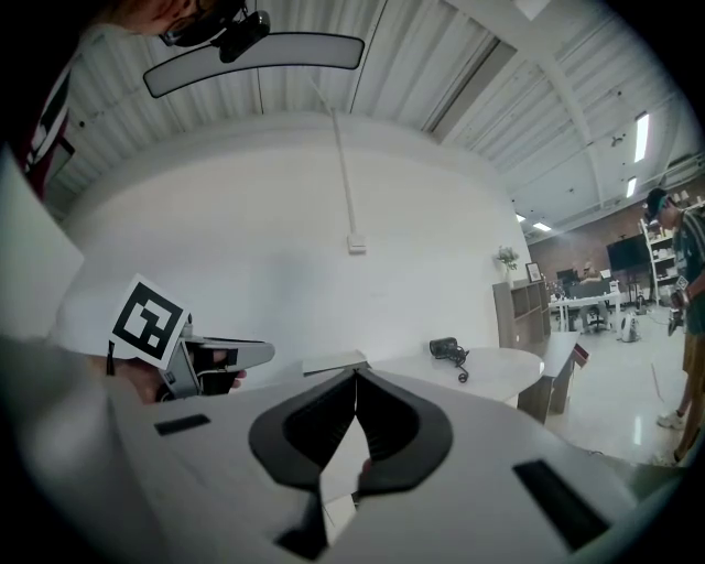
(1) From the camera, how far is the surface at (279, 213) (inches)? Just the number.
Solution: 29.7
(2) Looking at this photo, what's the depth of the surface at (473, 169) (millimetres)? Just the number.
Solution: 1223
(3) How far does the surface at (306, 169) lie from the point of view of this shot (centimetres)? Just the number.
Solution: 82.6
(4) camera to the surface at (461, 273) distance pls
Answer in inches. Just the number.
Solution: 37.0
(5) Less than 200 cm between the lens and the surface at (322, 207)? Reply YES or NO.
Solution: YES
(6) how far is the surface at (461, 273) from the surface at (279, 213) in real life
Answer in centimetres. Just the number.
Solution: 108.9
